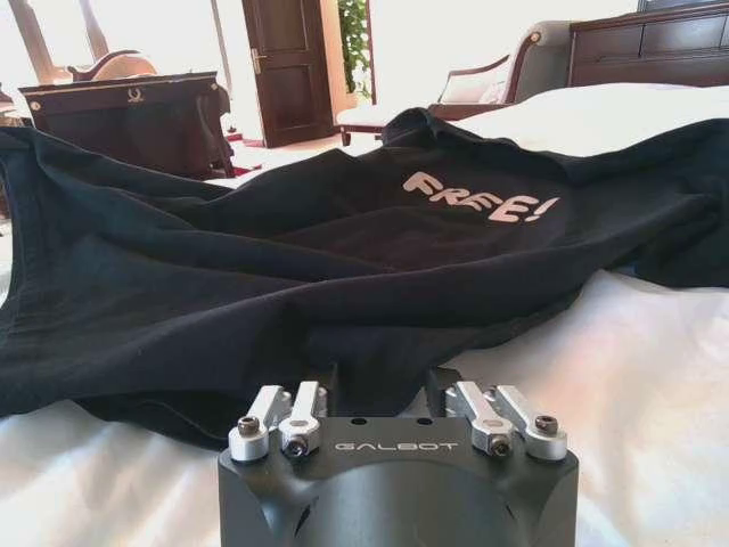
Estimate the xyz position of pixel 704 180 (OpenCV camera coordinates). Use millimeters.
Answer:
(318, -88, 404)

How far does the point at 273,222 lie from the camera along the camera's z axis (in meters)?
0.409

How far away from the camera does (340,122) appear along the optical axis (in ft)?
12.819

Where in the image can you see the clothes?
[343,252]

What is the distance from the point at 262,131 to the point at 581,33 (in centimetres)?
315.5

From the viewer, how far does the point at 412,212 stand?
41.9 cm

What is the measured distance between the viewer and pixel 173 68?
4689 millimetres

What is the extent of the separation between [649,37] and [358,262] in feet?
9.450

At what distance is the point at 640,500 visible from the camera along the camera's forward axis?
0.543ft

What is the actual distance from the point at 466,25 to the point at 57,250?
3.943m

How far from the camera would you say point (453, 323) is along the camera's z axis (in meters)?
0.243

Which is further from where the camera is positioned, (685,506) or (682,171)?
(682,171)

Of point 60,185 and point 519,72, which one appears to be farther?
point 519,72

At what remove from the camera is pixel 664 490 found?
0.550 ft

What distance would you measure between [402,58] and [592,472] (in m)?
4.452

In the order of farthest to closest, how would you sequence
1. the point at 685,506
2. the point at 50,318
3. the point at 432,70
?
the point at 432,70, the point at 50,318, the point at 685,506

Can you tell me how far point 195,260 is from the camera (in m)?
0.322

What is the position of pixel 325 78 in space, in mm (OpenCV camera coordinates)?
(-365, -2213, 4964)
